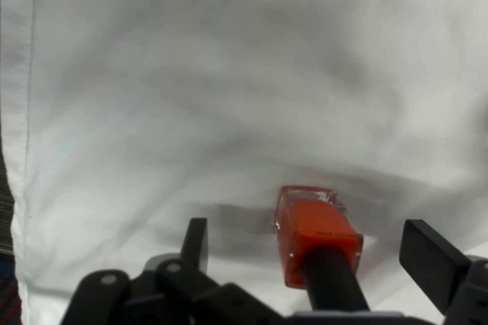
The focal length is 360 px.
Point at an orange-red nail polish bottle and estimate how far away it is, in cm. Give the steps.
Position in the image: (322, 218)
Opposite edges: (277, 240), (352, 226)
Span in the image = √((352 - 277)² + (240 - 226)²) = 76 px
Real span ≈ 3.2 cm
Depth = focal length · real span / span in the image = 360 · 3.2 / 76 = 15.2 cm
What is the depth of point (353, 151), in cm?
16.2
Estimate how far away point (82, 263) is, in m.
0.185
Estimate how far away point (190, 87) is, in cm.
15.2
